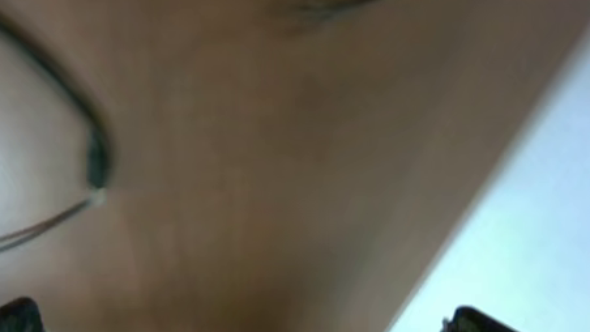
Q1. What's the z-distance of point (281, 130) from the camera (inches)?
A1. 12.8in or so.

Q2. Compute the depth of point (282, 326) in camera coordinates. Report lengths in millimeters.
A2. Approximately 602mm.

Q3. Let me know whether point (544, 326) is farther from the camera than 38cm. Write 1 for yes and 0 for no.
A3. 1

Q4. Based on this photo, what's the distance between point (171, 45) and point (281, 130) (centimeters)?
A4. Roughly 11.2cm in a straight line.

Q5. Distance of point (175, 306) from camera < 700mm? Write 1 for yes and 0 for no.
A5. 1

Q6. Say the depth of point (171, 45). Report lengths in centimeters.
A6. I'd estimate 24.0cm.

